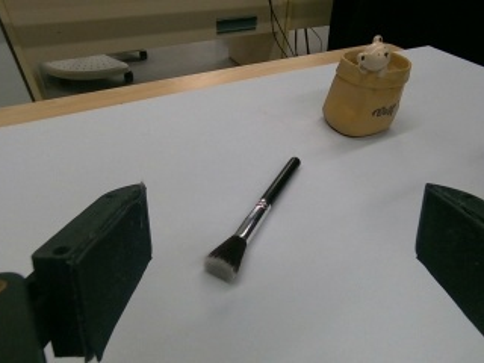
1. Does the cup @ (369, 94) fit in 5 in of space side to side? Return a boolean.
true
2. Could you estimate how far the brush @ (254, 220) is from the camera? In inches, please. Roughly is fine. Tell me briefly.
Roughly 10 in.
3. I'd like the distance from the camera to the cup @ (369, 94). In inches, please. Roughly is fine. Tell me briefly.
Close to 13 in.
